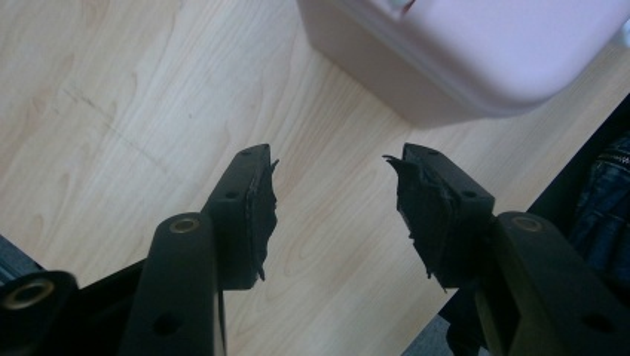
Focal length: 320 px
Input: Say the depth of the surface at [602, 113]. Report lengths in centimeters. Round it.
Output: 27 centimeters
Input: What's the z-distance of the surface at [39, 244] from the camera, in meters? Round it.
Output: 0.31 meters
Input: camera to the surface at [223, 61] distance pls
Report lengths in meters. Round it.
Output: 0.29 meters
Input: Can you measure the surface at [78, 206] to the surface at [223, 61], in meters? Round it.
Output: 0.20 meters
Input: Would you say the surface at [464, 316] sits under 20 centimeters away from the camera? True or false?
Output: false
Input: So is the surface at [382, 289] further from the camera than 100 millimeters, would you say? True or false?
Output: true
